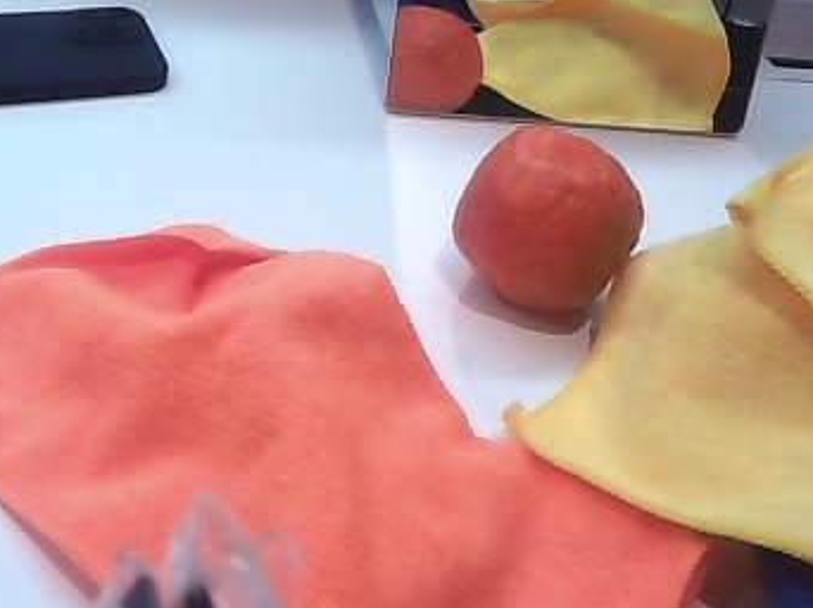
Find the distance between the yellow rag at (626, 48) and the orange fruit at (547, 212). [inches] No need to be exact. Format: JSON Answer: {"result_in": 8}
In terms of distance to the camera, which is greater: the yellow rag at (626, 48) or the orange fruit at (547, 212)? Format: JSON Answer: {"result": "yellow rag"}
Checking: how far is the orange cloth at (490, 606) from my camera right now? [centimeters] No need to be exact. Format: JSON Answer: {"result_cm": 32}
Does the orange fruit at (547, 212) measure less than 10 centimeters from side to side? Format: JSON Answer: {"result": true}
